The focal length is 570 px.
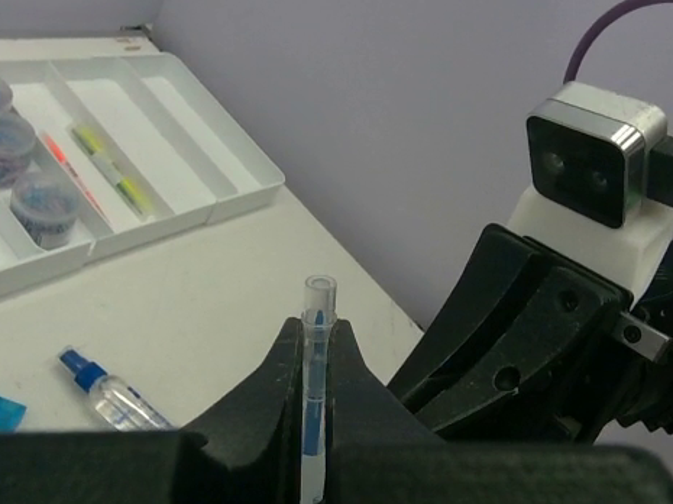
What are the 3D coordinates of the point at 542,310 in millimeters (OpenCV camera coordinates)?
(70, 20, 190)

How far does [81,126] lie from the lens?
2.231ft

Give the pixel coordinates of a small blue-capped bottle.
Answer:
(113, 393)

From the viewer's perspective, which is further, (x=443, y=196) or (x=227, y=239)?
(x=443, y=196)

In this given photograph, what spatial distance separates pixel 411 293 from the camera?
83.0 cm

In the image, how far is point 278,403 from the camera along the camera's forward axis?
90 millimetres

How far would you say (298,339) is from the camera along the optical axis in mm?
123

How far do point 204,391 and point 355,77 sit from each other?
46.6 cm

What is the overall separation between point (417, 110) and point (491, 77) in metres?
0.105

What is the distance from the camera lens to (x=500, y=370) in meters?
0.187

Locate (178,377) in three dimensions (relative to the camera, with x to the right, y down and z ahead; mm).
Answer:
(-151, 120, 540)

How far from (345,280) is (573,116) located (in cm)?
58.7

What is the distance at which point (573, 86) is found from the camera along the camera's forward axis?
0.197m

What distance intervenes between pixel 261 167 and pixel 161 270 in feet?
0.797

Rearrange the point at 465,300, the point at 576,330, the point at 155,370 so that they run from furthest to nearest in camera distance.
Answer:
the point at 155,370 → the point at 465,300 → the point at 576,330

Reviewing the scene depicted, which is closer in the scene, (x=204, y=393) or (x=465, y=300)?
(x=465, y=300)

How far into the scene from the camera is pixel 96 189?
2.084ft

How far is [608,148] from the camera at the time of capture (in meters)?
0.178
